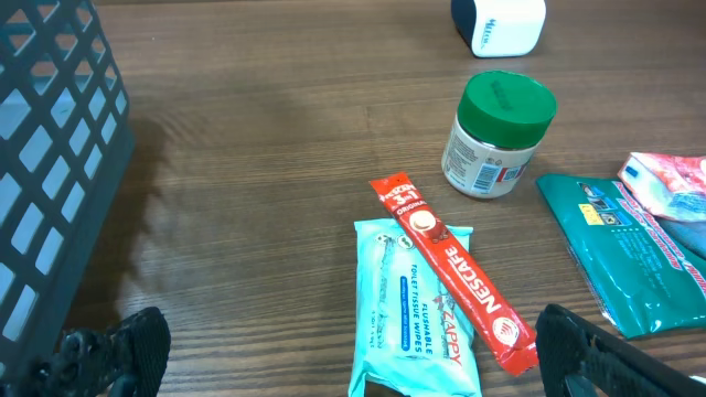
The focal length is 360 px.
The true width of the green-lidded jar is 63mm.
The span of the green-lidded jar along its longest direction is 99mm.
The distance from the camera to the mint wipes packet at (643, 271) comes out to 246mm.
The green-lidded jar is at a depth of 247mm.
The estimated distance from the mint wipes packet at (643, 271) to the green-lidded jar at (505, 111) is 147mm.
